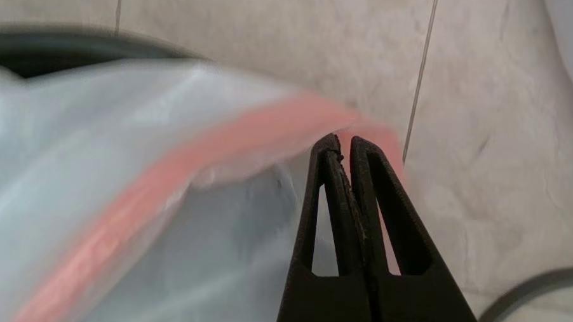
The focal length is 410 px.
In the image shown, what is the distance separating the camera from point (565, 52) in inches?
13.99

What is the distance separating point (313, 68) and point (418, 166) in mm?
143

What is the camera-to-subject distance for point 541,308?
402 millimetres

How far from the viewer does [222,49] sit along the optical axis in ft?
1.368

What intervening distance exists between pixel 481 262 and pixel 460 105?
0.162 meters

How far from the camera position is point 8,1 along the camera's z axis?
0.442 meters

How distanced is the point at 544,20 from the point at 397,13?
0.450 feet

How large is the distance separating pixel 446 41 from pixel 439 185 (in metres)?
0.141

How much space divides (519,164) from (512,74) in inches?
3.44

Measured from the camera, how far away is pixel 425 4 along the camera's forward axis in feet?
1.255

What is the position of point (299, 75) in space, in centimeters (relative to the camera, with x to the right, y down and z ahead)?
(1.3, -8.5, 40.9)

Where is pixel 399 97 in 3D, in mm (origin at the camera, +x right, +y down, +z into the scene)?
(111, -63, 397)

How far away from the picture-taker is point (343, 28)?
39.7cm

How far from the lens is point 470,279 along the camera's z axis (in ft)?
1.341

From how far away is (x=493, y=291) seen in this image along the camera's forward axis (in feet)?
1.332

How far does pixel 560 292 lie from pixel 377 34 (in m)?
0.323

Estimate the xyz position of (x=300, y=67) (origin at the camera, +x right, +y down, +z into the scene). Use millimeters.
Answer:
(15, -93, 408)

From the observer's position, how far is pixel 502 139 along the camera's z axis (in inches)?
15.18
